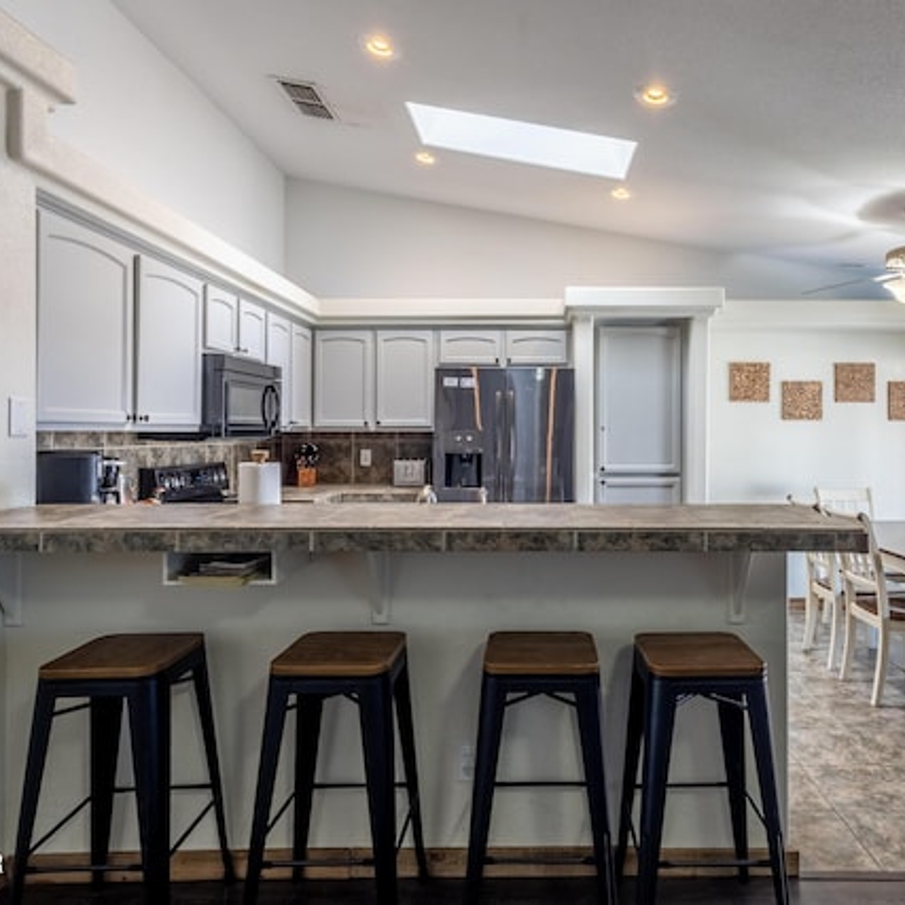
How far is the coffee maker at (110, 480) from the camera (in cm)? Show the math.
Opposite edges: (112, 456), (111, 504)
Real span ≈ 19.3 cm
Span in the image = √((112 - 111)² + (504 - 456)²) = 48 px
Focal length ≈ 660 px
Distance = focal length × real span / span in the image = 660 × 19.3 / 48 = 265.4 cm
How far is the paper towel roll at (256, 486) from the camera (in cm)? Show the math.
Opposite edges: (237, 483), (281, 483)
Real span ≈ 14.5 cm
Span in the image = 281 - 237 = 44 px
Distance = focal length × real span / span in the image = 660 × 14.5 / 44 = 217.5 cm
